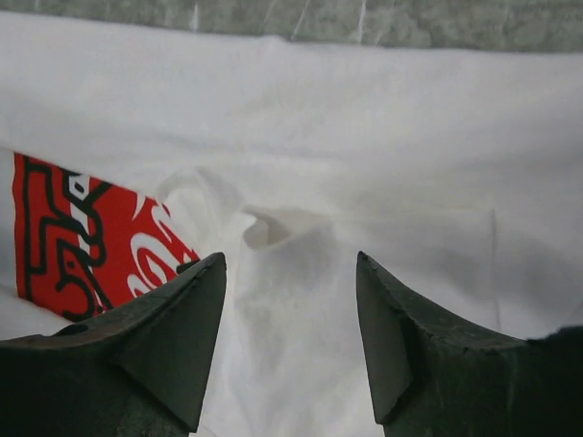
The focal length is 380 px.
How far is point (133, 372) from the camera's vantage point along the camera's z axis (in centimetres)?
7.2

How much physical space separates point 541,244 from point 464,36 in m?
0.102

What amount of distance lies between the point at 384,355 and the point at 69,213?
0.268 metres

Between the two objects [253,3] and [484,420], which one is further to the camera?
[253,3]

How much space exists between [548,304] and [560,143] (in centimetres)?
7.5

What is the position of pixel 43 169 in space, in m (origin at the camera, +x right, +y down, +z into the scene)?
(-0.185, -0.037, 0.284)

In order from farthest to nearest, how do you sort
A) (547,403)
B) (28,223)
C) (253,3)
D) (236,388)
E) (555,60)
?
(28,223) → (236,388) → (253,3) → (555,60) → (547,403)

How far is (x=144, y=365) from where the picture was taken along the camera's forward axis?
0.076 metres

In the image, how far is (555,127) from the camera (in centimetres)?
16.0

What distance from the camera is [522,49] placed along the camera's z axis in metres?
0.160

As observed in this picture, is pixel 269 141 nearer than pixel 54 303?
Yes

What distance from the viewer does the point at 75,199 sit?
0.910 ft

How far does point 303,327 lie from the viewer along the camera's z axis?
227mm

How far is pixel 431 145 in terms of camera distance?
18.0cm

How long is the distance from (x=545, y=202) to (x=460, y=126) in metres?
0.051

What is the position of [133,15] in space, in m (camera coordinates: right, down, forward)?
(-0.096, -0.124, 0.231)

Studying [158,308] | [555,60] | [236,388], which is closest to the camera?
[158,308]

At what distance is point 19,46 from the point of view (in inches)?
10.69

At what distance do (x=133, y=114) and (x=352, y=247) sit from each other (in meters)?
0.163

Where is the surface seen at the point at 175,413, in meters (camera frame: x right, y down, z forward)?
(-0.029, 0.049, 0.095)

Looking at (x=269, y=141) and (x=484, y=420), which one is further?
(x=269, y=141)

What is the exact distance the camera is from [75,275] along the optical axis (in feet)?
0.960

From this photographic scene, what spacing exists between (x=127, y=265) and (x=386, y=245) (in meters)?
0.181
